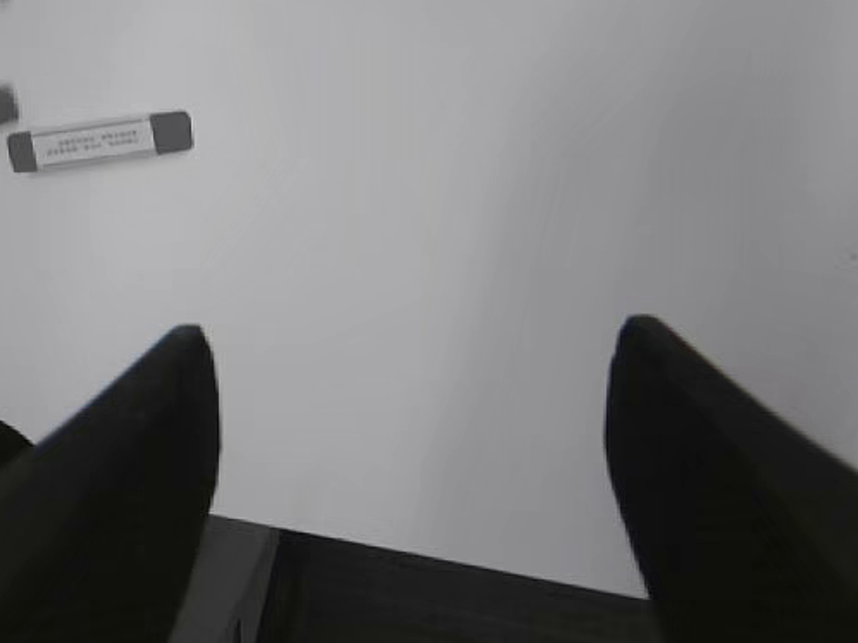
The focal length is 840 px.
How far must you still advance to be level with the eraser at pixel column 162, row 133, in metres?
roughly 0.203 m
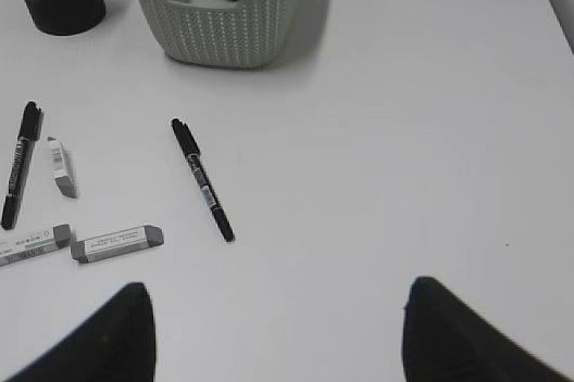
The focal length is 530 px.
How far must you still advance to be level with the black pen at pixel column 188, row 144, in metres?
roughly 0.340 m
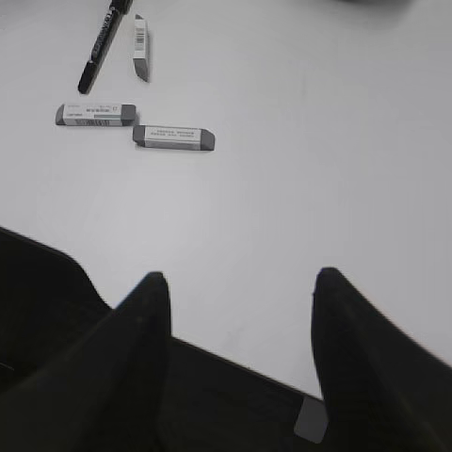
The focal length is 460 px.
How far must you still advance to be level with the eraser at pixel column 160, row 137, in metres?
roughly 0.257 m
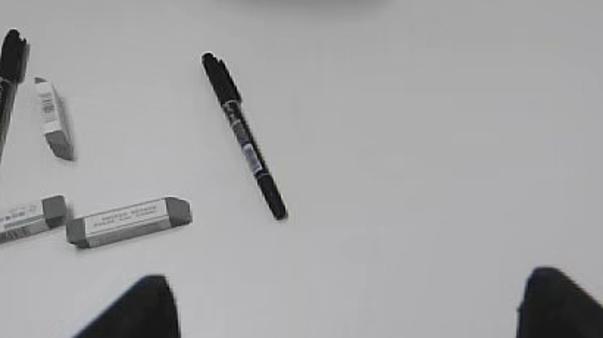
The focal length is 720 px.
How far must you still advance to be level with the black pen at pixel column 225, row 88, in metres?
roughly 0.340 m
